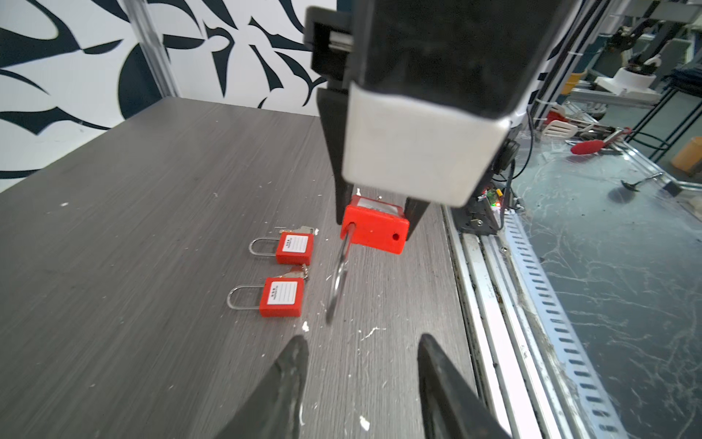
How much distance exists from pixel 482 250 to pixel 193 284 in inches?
16.35

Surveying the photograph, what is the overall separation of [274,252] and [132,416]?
193 mm

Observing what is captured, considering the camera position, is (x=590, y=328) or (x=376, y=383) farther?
(x=590, y=328)

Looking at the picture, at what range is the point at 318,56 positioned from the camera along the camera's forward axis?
0.115 m

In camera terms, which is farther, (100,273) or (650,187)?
(650,187)

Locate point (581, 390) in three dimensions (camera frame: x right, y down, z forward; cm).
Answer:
(23.6, 18.1, 26.2)

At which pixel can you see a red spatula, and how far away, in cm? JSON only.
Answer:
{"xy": [589, 146], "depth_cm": 61.2}

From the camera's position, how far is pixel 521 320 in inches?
12.19

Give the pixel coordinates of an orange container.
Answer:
(689, 156)

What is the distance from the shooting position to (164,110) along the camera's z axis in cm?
61.0

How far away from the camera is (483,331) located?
0.300 metres

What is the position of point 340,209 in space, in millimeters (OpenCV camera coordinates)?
(-12, 0, 156)

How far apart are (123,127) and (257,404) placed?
0.727 metres

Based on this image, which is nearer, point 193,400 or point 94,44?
point 193,400

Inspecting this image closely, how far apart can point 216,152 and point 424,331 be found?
49.9 cm

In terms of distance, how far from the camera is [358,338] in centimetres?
28.2

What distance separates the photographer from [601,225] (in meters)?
0.446

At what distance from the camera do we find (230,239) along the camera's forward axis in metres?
0.361

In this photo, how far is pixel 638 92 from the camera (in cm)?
90.4
